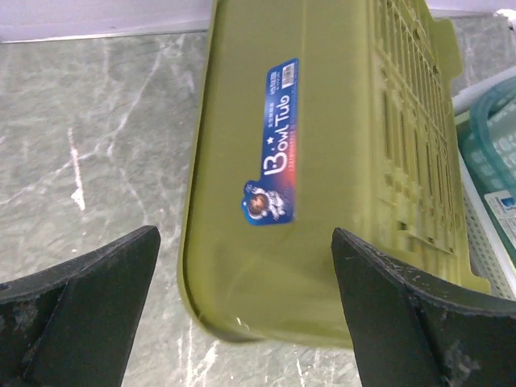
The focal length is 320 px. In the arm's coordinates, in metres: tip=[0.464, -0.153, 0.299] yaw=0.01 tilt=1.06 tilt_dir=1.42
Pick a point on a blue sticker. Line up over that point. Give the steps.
Blue sticker: pixel (274, 156)
Going straight down, the gripper lands at: (233, 239)
Offset right in the image ≈ 0.023 m
Offset up in the image ≈ 0.053 m
Image right, in the arm's axes = (cos(yaw), sin(yaw)) = (cos(0.01), sin(0.01)) = (1.000, 0.010)
Image up, in the arm's axes = (-sin(yaw), cos(yaw)) = (-0.010, 1.000)
Move = offset right · image right + offset up · image up = 0.023 · (1.000, 0.010) + 0.053 · (-0.010, 1.000) = (0.022, 0.053) m
Goal = tip + move = (0.464, -0.153) + (0.022, 0.053) = (0.486, -0.100) m
Distance to move = √(0.022² + 0.053²) = 0.057 m
Lined up to begin with (within 0.02 m)? 0.057 ≥ 0.02, so no
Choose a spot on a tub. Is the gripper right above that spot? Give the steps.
Tub: pixel (339, 160)
Going straight down, the gripper lands at: (233, 239)
Offset right in the image ≈ 0.049 m
Offset up in the image ≈ 0.043 m
Image right, in the arm's axes = (cos(yaw), sin(yaw)) = (cos(0.01), sin(0.01)) = (1.000, 0.010)
Image up, in the arm's axes = (-sin(yaw), cos(yaw)) = (-0.010, 1.000)
Move = offset right · image right + offset up · image up = 0.049 · (1.000, 0.010) + 0.043 · (-0.010, 1.000) = (0.049, 0.043) m
Goal = tip + move = (0.464, -0.153) + (0.049, 0.043) = (0.513, -0.110) m
Distance to move = √(0.049² + 0.043²) = 0.065 m
Lined up (within 0.02 m)? 0.065 ≥ 0.02, so no
